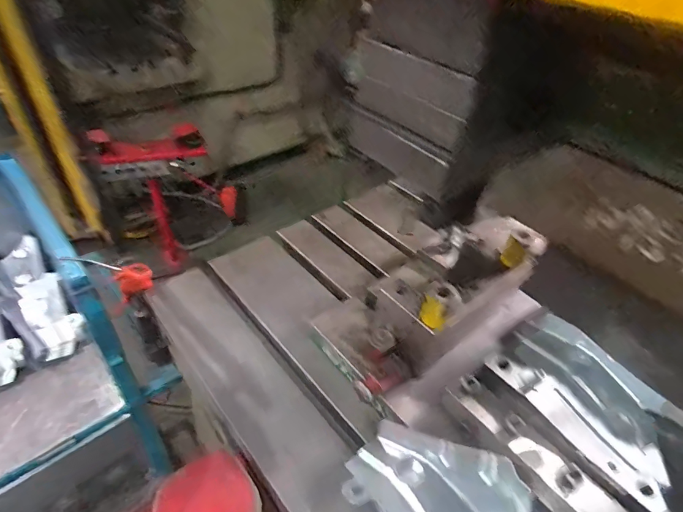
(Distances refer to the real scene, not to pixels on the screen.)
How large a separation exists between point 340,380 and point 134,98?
1.506 meters

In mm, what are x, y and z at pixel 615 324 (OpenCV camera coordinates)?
(269, 67, 411)

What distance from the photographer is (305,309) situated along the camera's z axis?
29.15 inches

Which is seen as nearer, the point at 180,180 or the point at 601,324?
the point at 601,324

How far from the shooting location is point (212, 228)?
7.684 ft

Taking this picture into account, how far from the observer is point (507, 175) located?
40.6cm

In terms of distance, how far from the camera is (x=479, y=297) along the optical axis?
63.7 centimetres

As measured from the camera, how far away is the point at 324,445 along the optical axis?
612 mm

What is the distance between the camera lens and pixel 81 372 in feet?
3.286

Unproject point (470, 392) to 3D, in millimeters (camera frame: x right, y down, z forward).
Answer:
(178, 189, 575)

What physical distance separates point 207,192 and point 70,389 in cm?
146.4

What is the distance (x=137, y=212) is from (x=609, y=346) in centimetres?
208.1

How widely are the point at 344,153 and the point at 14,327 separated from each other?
203.0cm

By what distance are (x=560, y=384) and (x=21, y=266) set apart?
1268 millimetres

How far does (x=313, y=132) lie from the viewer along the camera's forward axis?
2432 millimetres

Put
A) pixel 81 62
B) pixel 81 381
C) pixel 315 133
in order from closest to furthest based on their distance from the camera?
pixel 81 381 → pixel 81 62 → pixel 315 133

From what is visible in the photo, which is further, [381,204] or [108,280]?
[381,204]

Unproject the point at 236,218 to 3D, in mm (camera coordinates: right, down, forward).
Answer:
(-583, -205, 2259)

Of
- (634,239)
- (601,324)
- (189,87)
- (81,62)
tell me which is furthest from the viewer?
(189,87)

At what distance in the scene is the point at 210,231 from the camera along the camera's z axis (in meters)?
2.343

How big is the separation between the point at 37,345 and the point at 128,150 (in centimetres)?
90.0

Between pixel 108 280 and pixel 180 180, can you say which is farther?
pixel 180 180

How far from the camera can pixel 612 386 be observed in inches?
22.57
